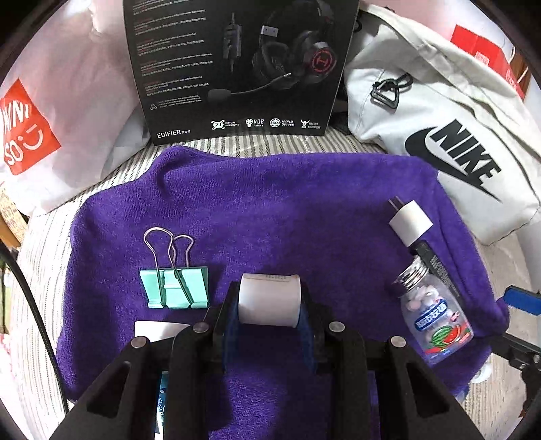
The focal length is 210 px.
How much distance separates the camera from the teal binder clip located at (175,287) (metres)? About 0.111 m from the camera.
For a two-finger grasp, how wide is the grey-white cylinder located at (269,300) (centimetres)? I'd estimate 3.0 cm.
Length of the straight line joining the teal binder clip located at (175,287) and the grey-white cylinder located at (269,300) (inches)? Estimated: 2.2 in.
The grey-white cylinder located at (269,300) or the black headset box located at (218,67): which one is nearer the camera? The grey-white cylinder is the nearer one.
